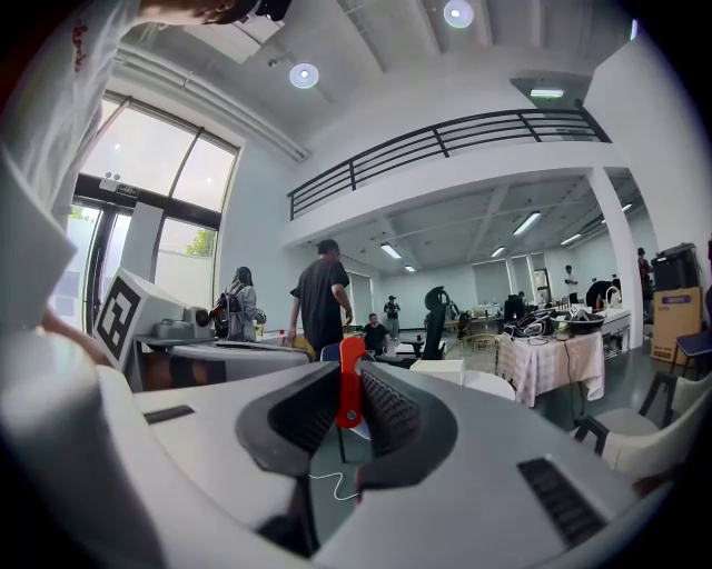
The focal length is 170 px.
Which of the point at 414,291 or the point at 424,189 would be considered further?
the point at 414,291

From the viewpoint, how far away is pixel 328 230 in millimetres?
2774

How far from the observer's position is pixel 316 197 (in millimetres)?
3184

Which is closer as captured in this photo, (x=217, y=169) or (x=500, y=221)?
(x=217, y=169)

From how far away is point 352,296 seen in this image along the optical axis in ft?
18.798

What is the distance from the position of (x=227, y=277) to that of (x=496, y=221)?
18.183ft

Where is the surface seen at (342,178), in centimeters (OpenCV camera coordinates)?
(-22.1, -195.6, 286.2)

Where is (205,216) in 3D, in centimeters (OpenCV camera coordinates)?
(-246.2, -109.6, 213.7)

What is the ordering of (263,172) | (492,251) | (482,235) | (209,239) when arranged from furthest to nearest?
(492,251) > (482,235) > (263,172) > (209,239)

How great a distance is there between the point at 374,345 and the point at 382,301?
3055mm

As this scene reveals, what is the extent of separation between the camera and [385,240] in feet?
12.524

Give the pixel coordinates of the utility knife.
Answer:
(350,383)

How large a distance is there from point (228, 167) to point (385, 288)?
6.140m

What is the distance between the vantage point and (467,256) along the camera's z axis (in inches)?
207.19

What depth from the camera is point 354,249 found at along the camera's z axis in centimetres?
463.9

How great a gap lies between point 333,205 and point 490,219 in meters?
3.160

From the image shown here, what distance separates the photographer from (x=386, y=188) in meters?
2.177

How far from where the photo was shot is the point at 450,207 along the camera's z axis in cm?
267.8
